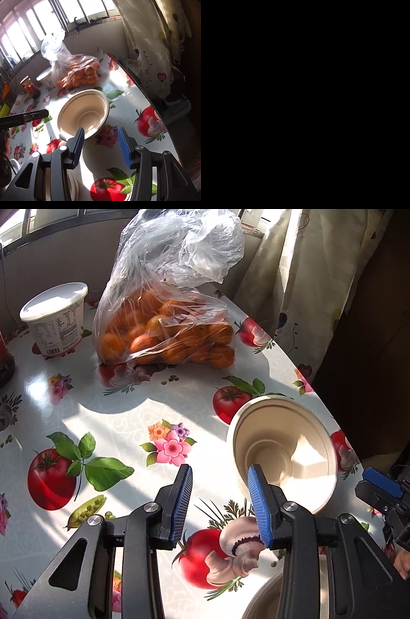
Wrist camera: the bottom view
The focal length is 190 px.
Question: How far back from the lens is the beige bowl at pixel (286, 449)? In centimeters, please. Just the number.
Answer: 22.2

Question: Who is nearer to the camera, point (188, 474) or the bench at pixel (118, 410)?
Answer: point (188, 474)

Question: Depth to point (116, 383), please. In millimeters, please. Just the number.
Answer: 233

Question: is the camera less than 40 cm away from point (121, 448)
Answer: yes

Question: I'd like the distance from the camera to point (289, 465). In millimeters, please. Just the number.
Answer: 213

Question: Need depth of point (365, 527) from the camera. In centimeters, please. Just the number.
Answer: 18.6

